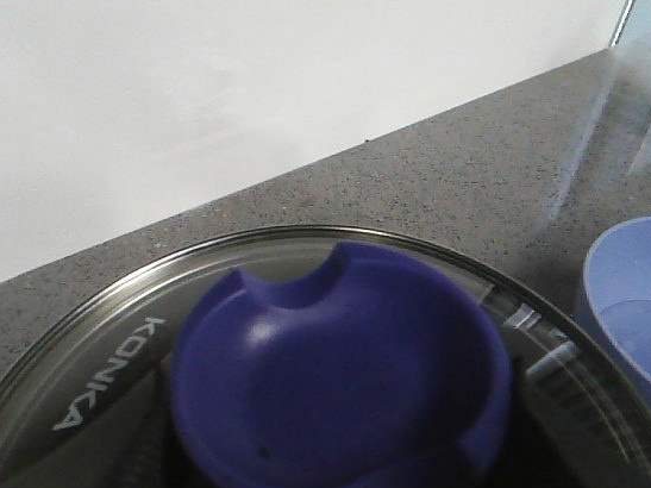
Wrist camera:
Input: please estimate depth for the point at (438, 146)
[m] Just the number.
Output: 0.497
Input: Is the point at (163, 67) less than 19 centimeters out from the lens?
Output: no
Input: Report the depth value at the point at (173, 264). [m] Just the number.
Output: 0.181
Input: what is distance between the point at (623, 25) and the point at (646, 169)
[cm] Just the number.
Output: 27.2
